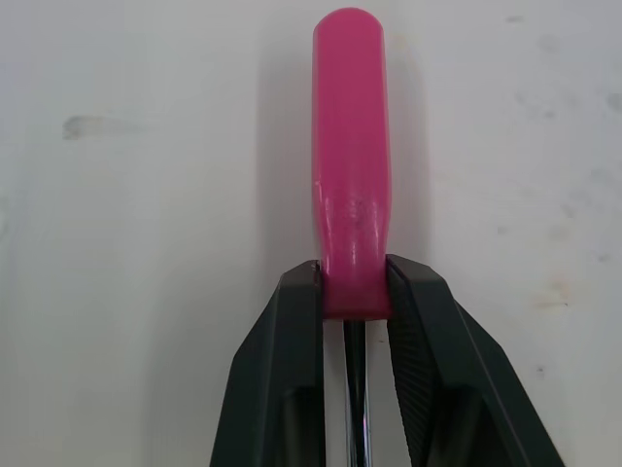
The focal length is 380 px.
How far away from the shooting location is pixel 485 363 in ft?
0.205

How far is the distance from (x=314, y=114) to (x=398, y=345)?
0.199 feet

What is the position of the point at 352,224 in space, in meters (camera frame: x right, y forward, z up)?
(0.009, 0.091, 0.003)

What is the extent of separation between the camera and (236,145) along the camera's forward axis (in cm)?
12.8

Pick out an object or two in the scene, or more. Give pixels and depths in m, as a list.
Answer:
- pink screwdriver (348,146): 0.094 m

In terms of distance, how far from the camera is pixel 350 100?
97 millimetres

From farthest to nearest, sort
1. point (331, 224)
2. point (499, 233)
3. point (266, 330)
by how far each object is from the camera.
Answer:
point (499, 233)
point (331, 224)
point (266, 330)

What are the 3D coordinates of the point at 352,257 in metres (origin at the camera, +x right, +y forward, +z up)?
(0.009, 0.089, -0.005)

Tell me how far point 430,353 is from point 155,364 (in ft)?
0.265

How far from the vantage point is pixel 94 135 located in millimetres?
133

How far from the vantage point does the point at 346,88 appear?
0.320ft

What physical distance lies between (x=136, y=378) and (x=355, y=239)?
0.243 ft

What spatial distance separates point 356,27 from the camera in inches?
3.95

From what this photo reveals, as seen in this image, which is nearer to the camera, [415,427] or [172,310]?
[415,427]

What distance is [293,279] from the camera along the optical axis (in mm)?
82

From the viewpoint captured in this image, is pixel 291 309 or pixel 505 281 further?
pixel 505 281

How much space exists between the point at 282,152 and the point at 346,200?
0.043m

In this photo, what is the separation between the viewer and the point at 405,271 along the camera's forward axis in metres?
0.082
